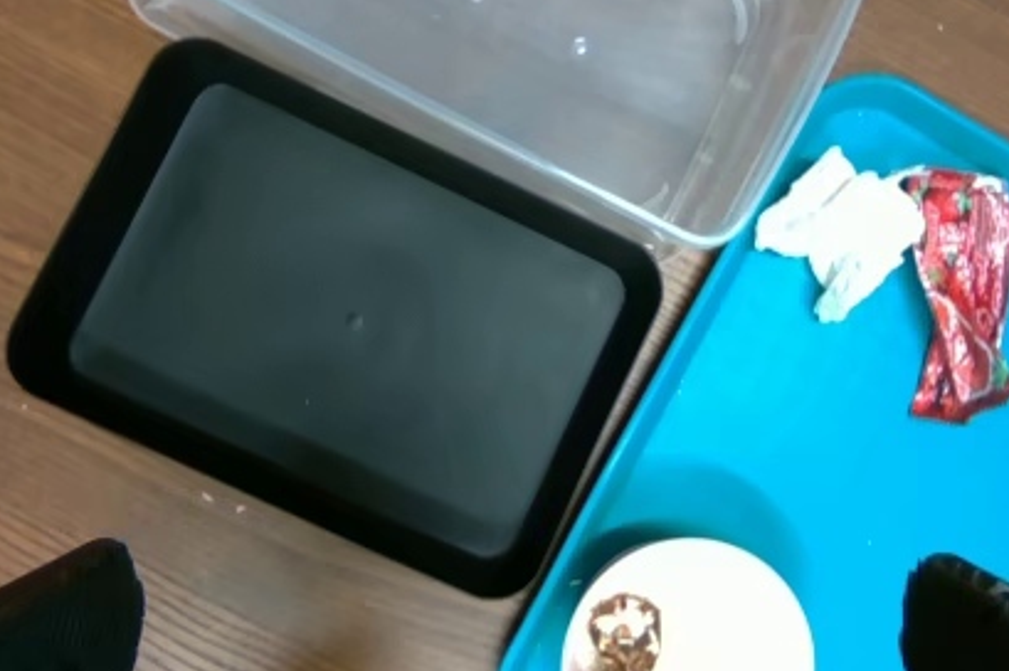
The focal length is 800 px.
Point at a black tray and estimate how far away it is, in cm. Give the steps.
Position in the image: (329, 314)
Edges: (82, 198), (592, 441)
Size in pixels = √((592 - 82)² + (441 - 198)²) = 565 px
Real size ≈ 27.9 cm
Depth = focal length × real size / size in pixels = 800 × 27.9 / 565 = 39.5 cm
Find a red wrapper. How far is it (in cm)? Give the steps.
Position in the image: (963, 252)
Edges: (960, 174), (968, 419)
Size in pixels = √((968 - 960)² + (419 - 174)²) = 245 px
Real size ≈ 13.0 cm
Depth = focal length × real size / size in pixels = 800 × 13.0 / 245 = 42.4 cm
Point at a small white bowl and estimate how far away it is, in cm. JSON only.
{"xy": [733, 622], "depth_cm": 40.0}
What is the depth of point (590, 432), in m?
0.42
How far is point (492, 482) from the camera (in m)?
0.41
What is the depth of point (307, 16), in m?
0.42
